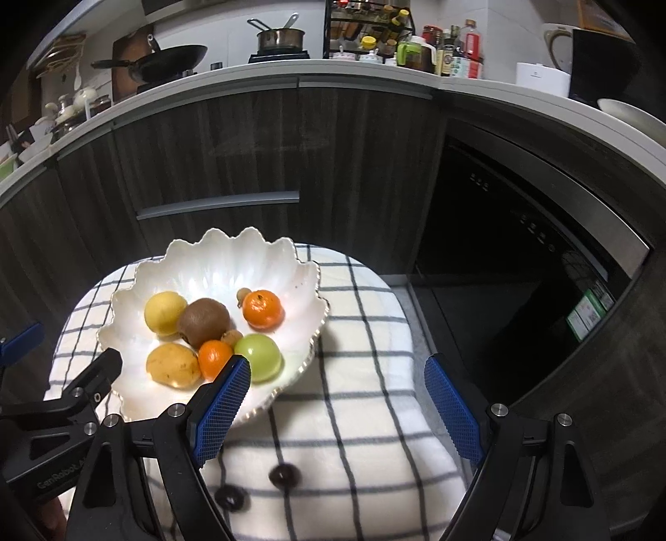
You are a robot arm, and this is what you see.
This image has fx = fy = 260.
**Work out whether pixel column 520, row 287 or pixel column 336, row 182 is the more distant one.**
Of pixel column 520, row 287 and pixel column 336, row 182, the more remote from the camera is pixel column 336, row 182.

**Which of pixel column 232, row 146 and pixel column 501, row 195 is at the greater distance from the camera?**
Of pixel column 232, row 146 and pixel column 501, row 195, the camera is farther from pixel column 232, row 146.

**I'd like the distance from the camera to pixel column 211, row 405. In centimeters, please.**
The depth of pixel column 211, row 405 is 7.5 centimeters.

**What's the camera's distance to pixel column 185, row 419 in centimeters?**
The camera is separated from pixel column 185, row 419 by 6.6 centimeters.

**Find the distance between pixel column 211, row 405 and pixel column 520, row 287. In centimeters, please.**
The estimated distance from pixel column 520, row 287 to pixel column 211, row 405 is 49.6 centimeters.

